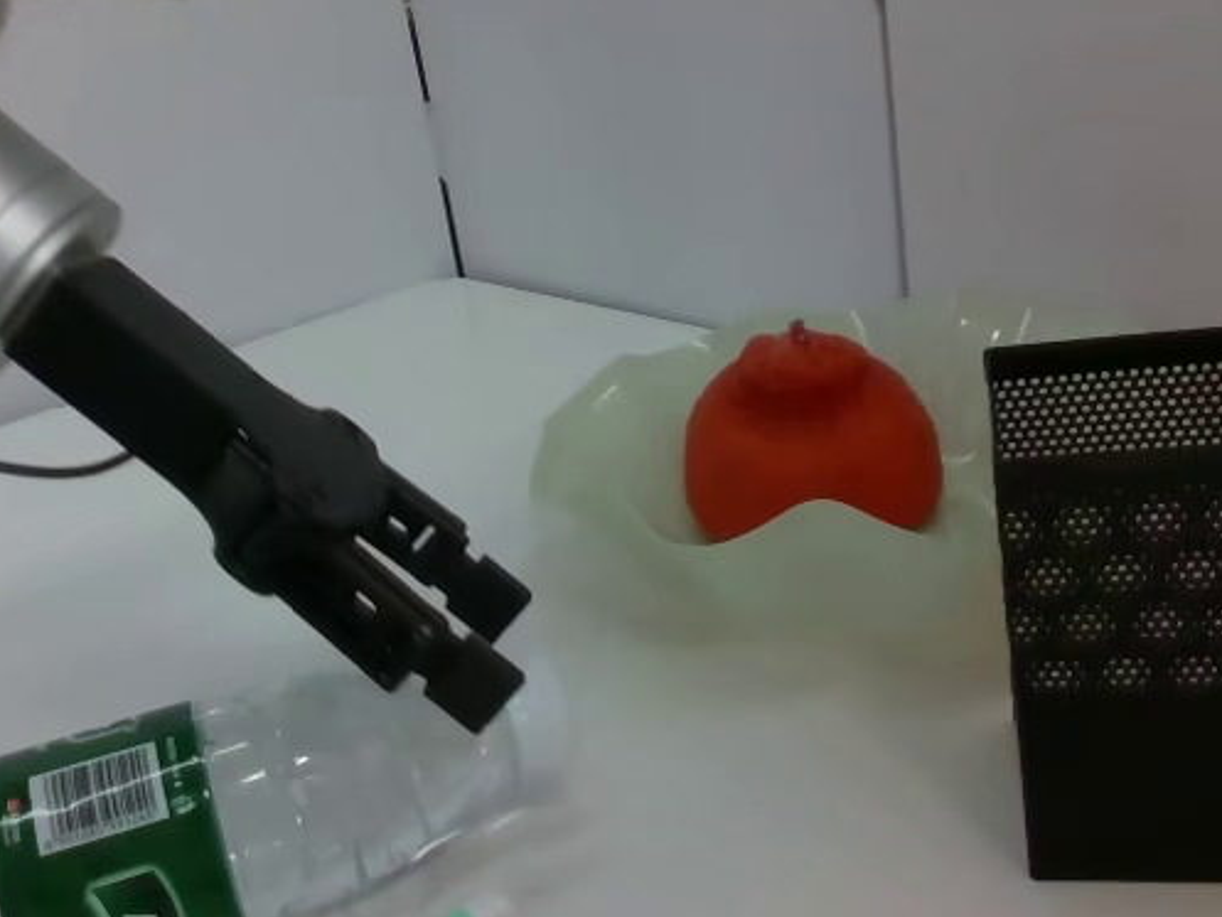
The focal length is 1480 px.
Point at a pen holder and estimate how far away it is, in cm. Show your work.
Pixel: (1115, 431)
Endpoints: (1111, 340), (1111, 878)
Span in pixels = 878 - 340 = 538 px
Physical span ≈ 12.4 cm
Distance = focal length × physical span / span in pixels = 1480 × 12.4 / 538 = 34.1 cm
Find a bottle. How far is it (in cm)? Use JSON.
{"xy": [124, 849], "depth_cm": 35.7}
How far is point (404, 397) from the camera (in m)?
0.781
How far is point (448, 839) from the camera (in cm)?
39.9
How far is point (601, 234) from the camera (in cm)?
84.2
